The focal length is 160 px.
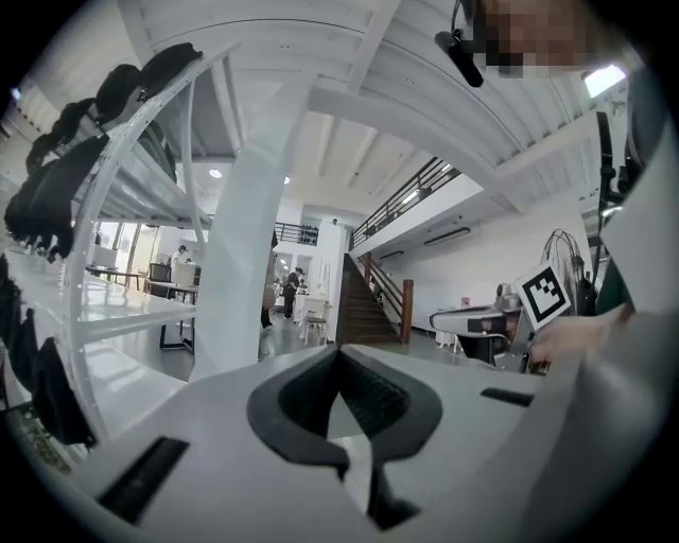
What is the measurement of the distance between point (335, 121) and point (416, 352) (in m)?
6.211

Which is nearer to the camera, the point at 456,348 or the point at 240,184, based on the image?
the point at 240,184

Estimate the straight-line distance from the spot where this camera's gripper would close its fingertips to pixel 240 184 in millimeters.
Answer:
742

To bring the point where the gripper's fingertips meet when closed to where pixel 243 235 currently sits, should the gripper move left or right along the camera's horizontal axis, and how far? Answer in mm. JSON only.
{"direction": "left", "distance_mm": 366}

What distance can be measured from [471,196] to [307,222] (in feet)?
20.286

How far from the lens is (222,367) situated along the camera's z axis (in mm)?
467

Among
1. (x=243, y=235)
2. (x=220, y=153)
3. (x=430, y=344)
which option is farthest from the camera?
(x=430, y=344)

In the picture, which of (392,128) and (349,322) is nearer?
(392,128)

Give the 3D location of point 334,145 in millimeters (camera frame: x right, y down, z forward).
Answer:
(-95, -4330, 4838)

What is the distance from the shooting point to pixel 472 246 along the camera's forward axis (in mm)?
2813

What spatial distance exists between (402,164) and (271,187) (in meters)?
6.195

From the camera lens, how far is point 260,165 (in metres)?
0.597

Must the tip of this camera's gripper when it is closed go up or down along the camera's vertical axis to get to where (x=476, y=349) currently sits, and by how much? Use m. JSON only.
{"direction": "down", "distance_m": 0.069}

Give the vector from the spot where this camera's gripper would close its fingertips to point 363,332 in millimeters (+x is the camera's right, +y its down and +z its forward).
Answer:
(496, 1207, 2839)

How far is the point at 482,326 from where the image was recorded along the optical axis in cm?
15.6

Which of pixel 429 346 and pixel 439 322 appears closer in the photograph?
pixel 439 322

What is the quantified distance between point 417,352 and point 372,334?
92.1 cm

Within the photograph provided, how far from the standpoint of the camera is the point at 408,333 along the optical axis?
2881 mm

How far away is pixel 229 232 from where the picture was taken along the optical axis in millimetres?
538

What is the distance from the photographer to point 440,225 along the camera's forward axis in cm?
317.6

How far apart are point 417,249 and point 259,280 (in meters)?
4.753

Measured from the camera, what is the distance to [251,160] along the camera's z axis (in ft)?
1.935

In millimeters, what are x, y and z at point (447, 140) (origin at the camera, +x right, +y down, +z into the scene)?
(1024, -1192, 1072)

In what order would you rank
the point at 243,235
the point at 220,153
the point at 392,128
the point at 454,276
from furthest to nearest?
the point at 454,276 → the point at 392,128 → the point at 220,153 → the point at 243,235

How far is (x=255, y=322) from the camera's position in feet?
2.065

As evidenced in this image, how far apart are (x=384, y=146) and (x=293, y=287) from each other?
546.5 cm

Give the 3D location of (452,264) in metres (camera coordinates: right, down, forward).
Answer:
(2.733, -0.077, 3.312)
